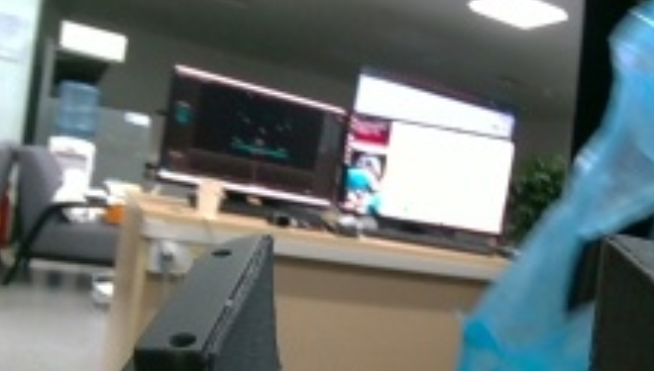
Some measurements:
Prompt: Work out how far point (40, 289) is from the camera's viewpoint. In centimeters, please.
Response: Roughly 361.6 centimeters from the viewpoint.

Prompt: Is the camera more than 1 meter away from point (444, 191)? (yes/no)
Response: Yes

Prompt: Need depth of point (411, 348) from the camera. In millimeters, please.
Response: Close to 1937 millimeters.

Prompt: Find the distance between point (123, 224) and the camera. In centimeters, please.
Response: Estimated at 202.9 centimeters.

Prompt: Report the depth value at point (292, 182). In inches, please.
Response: Depth: 87.9 inches.

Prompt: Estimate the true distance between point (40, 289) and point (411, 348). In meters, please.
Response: I'd say 2.478 meters.

